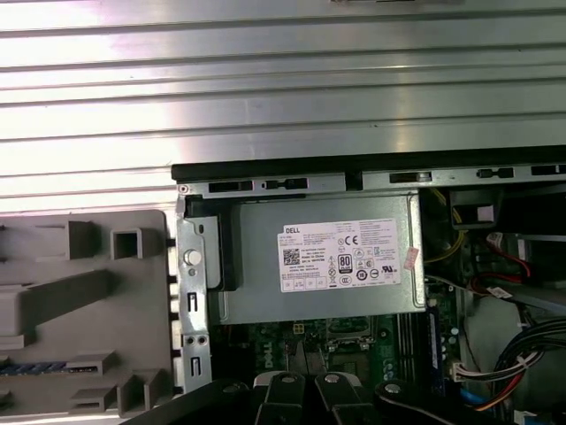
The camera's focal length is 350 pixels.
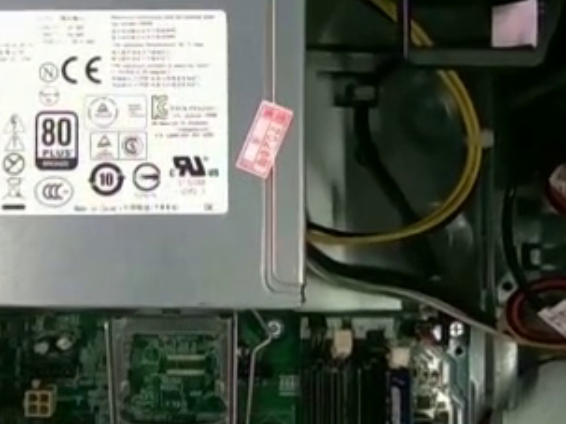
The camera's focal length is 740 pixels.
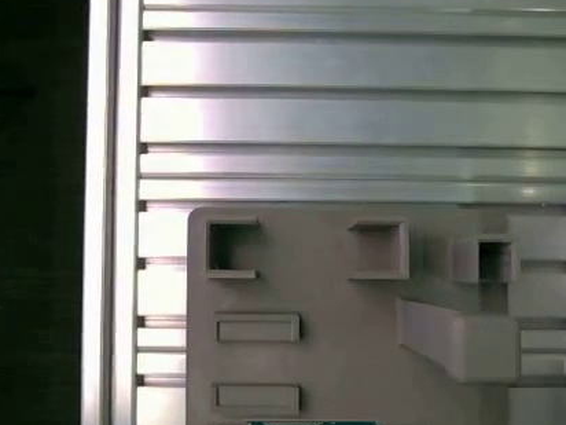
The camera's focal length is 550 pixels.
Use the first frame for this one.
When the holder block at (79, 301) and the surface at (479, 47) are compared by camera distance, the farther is the surface at (479, 47).
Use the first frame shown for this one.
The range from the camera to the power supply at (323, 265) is 22.5 centimetres.
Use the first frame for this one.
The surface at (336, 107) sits 39.1 centimetres from the camera.
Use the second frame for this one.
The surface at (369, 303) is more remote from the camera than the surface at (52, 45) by 15.7 centimetres.
